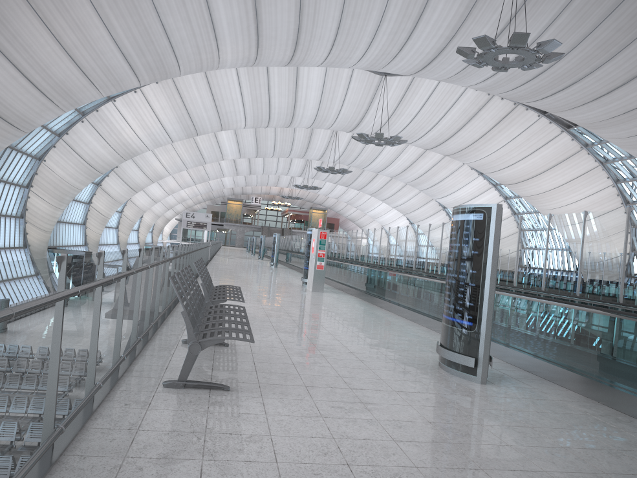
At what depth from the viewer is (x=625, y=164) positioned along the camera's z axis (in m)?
43.6

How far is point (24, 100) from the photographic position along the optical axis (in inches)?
1033

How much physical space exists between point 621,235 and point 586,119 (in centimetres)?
3045

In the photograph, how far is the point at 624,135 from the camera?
34.4 metres

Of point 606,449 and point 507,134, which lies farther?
point 507,134

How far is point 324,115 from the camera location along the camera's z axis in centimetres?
4665

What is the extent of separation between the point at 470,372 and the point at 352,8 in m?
23.4

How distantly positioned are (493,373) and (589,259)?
3.09 m

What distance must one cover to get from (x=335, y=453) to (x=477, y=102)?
43324mm

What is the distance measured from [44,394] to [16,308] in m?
1.06

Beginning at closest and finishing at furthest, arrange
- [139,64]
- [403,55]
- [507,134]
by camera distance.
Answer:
1. [139,64]
2. [403,55]
3. [507,134]

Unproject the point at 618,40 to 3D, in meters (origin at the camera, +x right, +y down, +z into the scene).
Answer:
(14.25, -9.43, 27.13)

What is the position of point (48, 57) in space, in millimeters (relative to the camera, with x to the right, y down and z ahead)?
(-11640, -7799, 24783)

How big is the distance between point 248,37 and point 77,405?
87.0ft

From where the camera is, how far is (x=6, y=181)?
123 feet

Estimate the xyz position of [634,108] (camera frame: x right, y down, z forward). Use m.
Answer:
(17.33, -7.12, 31.29)

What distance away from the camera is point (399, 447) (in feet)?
12.2

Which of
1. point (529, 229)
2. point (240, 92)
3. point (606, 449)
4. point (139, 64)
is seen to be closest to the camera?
point (606, 449)

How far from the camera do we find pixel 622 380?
545cm

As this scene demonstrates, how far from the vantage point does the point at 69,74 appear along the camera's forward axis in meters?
26.1

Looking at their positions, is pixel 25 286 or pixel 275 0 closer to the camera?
pixel 25 286

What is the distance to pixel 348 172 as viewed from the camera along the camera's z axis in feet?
191

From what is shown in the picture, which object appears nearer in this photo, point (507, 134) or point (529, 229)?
point (529, 229)
